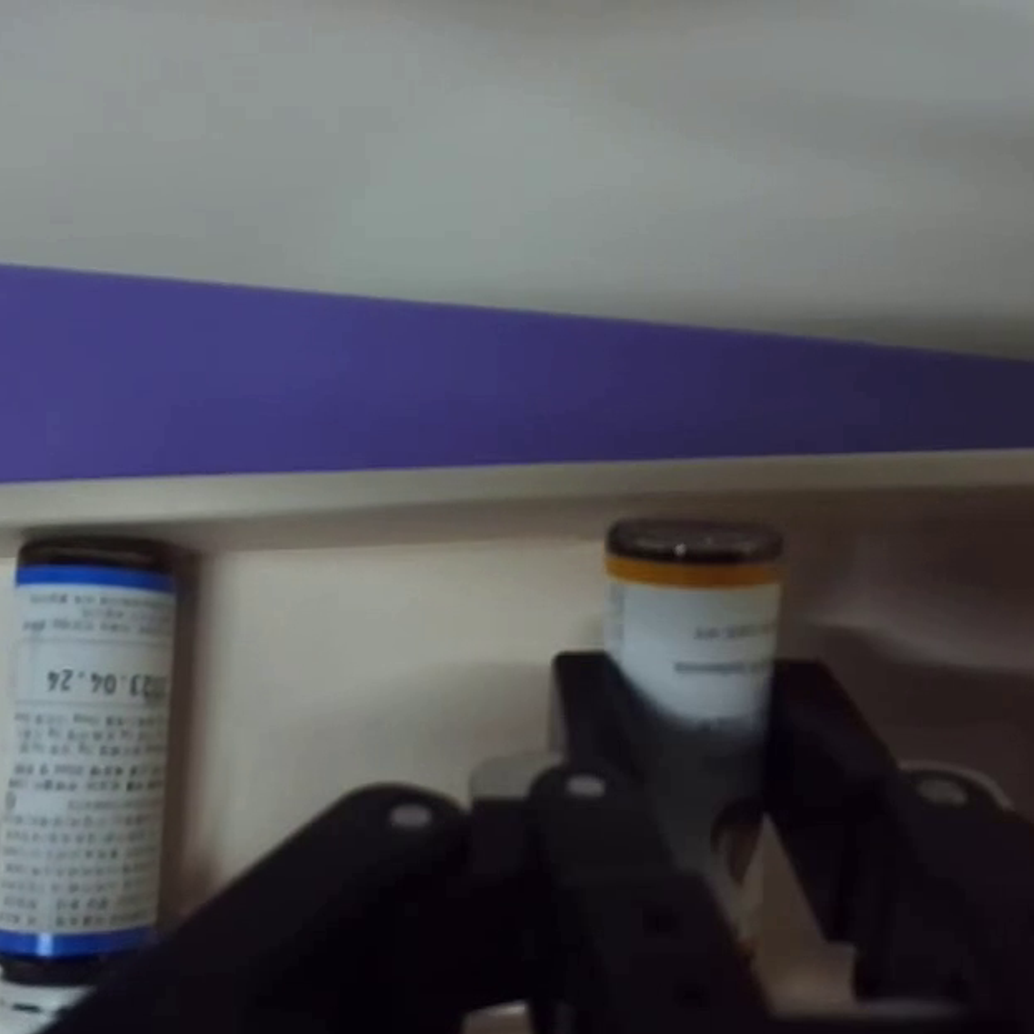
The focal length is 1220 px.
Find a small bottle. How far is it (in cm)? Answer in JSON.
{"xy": [92, 661], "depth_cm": 17.6}
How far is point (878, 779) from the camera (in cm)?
13.3
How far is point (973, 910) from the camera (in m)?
0.100
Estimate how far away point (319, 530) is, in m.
0.190
